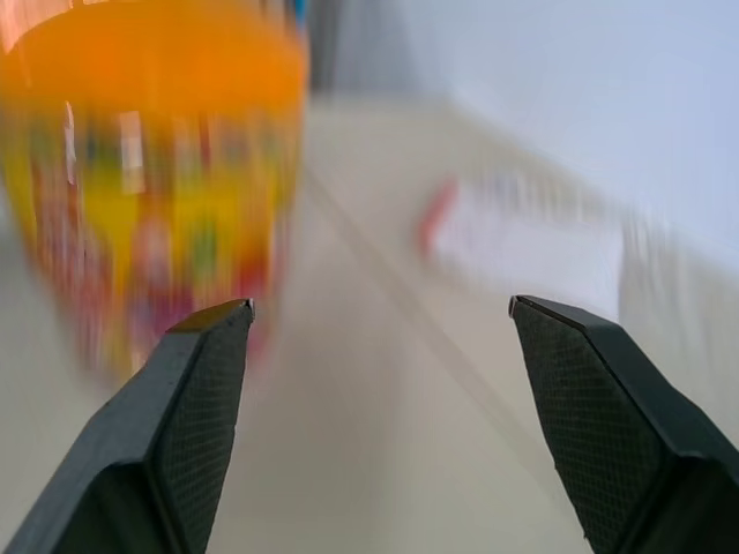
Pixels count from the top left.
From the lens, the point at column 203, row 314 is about 0.090 meters away.
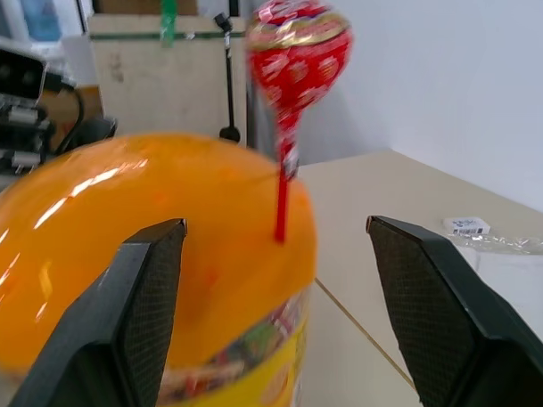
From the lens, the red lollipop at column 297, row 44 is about 0.097 meters away.
